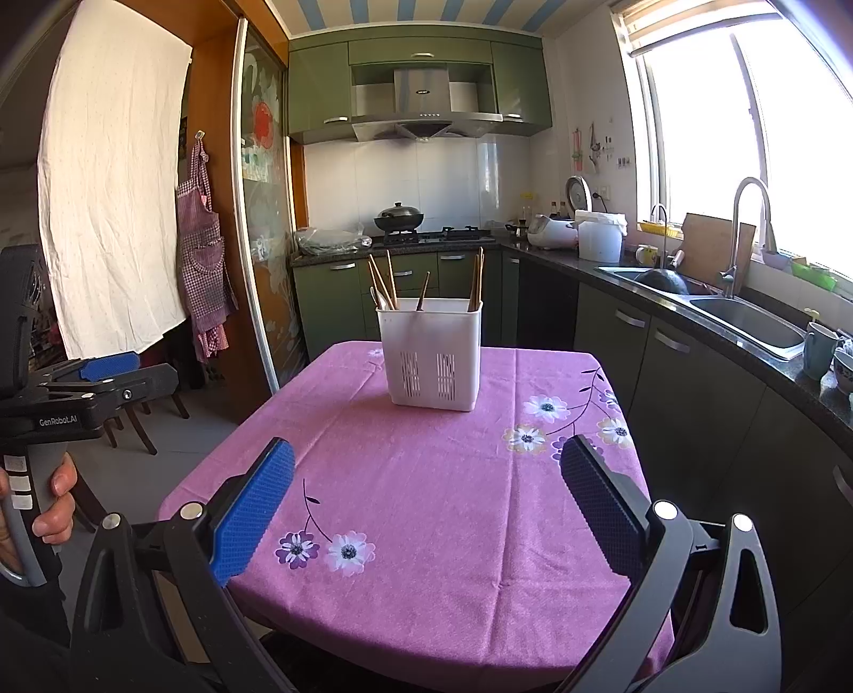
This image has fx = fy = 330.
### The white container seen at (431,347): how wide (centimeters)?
It's about 14 cm across.

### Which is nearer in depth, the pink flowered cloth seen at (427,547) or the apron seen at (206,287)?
The pink flowered cloth is closer.

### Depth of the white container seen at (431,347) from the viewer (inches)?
Looks like 18 in.

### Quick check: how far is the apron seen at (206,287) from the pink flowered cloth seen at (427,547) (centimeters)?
Close to 140 cm.

